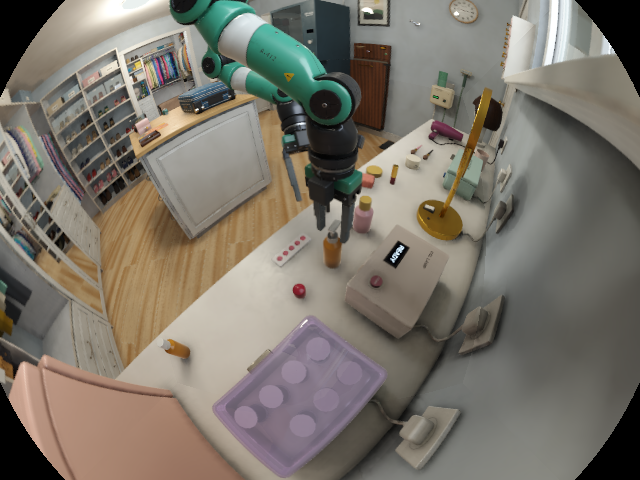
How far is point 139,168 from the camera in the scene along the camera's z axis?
2466 mm

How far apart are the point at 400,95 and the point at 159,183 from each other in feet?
8.624

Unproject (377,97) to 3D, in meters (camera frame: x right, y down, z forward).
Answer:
(0.704, -1.745, 2.111)

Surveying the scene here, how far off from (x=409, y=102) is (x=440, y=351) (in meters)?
2.640

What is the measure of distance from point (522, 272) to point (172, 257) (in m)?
2.002

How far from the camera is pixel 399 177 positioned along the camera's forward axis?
698 millimetres

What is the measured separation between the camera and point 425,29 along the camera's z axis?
1.206 metres

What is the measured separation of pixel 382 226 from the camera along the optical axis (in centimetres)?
55.6

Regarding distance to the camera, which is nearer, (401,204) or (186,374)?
(186,374)

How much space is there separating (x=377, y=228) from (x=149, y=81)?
17.358ft

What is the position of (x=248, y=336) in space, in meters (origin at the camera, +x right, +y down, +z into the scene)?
(-0.147, 0.199, 0.386)

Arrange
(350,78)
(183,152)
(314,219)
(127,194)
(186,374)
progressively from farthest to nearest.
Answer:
(127,194) > (183,152) > (314,219) > (186,374) > (350,78)

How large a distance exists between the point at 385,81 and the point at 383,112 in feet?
1.401

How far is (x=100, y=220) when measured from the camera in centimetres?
193.5

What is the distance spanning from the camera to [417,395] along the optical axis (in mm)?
291

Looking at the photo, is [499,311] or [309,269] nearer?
[499,311]

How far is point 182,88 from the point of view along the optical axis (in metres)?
3.434

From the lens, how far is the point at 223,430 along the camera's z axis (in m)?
0.256

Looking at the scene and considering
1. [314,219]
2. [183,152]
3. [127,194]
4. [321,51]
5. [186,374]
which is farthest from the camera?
[127,194]

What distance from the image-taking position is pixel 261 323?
405mm

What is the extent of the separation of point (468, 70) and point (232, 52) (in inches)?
97.02

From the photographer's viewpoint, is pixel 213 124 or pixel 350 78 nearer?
pixel 350 78

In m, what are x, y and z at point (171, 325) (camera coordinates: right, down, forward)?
(-0.358, 0.206, 0.392)
